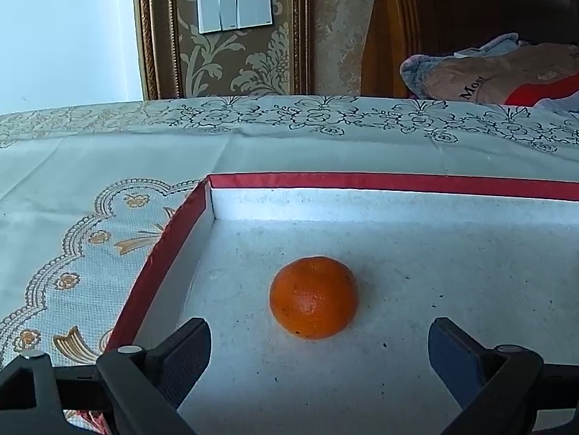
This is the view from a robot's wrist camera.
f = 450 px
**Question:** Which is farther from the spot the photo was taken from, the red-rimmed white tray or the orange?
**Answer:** The red-rimmed white tray

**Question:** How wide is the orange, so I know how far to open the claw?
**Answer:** Roughly 4.2 cm

